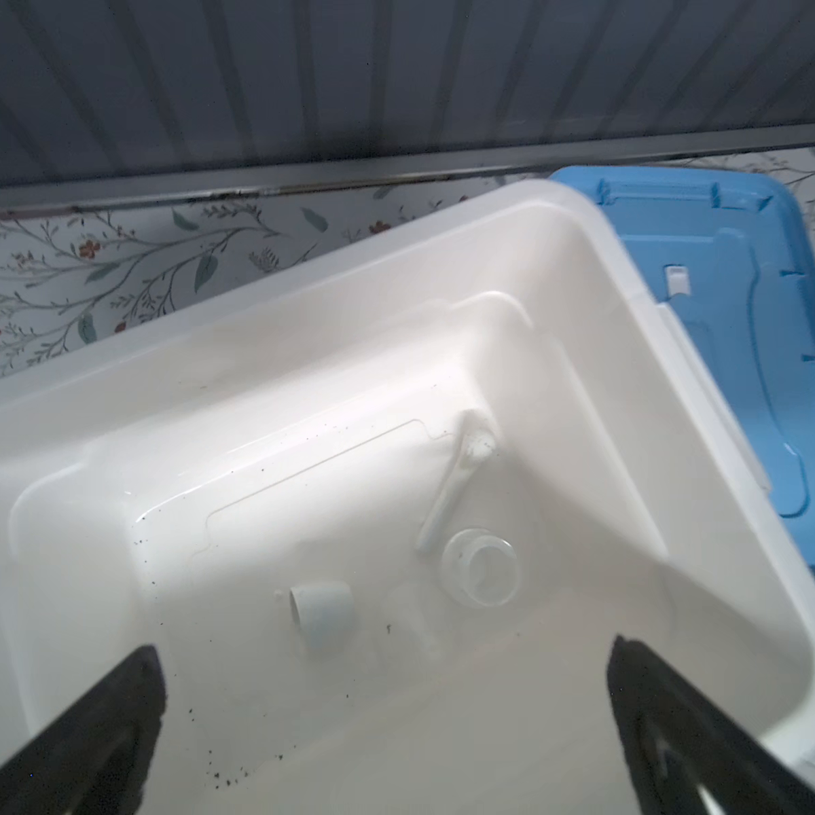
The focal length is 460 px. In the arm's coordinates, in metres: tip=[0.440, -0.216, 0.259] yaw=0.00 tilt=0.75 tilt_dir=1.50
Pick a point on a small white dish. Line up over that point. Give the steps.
Small white dish: pixel (324, 613)
Spot straight below the gripper: (359, 587)
Error right in the image ≈ -0.024 m
Error up in the image ≈ -0.016 m
Image right, in the arm's axes = (cos(yaw), sin(yaw)) = (cos(0.00), sin(0.00)) = (1.000, 0.000)
Image up, in the arm's axes = (-sin(yaw), cos(yaw)) = (0.000, 1.000)
Move = error right × image right + error up × image up = -0.024 × (1.000, 0.000) + (-0.016) × (0.000, 1.000) = (-0.024, -0.016) m
Target = tip + move = (0.440, -0.216) + (-0.024, -0.016) = (0.416, -0.232) m
Distance to move = √((-0.024)² + (-0.016)²) = 0.029 m
Lined up before the move (within 0.02 m)? 0.029 ≥ 0.02, so no
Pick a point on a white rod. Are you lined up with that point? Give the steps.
White rod: pixel (451, 487)
Spot straight below the gripper: (359, 587)
Error right in the image ≈ 0.067 m
Error up in the image ≈ 0.065 m
Image right, in the arm's axes = (cos(yaw), sin(yaw)) = (cos(0.00), sin(0.00)) = (1.000, 0.000)
Image up, in the arm's axes = (-sin(yaw), cos(yaw)) = (0.000, 1.000)
Move = error right × image right + error up × image up = 0.067 × (1.000, 0.000) + 0.065 × (0.000, 1.000) = (0.067, 0.065) m
Target = tip + move = (0.440, -0.216) + (0.067, 0.065) = (0.507, -0.151) m
Distance to move = √(0.067² + 0.065²) = 0.093 m
Lined up (within 0.02 m)? 0.093 ≥ 0.02, so no
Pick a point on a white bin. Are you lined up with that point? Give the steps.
White bin: pixel (233, 301)
Spot straight below the gripper: (359, 587)
Error right in the image ≈ -0.057 m
Error up in the image ≈ 0.114 m
Image right, in the arm's axes = (cos(yaw), sin(yaw)) = (cos(0.00), sin(0.00)) = (1.000, 0.000)
Image up, in the arm's axes = (-sin(yaw), cos(yaw)) = (0.000, 1.000)
Move = error right × image right + error up × image up = -0.057 × (1.000, 0.000) + 0.114 × (0.000, 1.000) = (-0.057, 0.114) m
Target = tip + move = (0.440, -0.216) + (-0.057, 0.114) = (0.383, -0.102) m
Distance to move = √((-0.057)² + 0.114²) = 0.127 m
Lined up (within 0.02 m)? 0.127 ≥ 0.02, so no
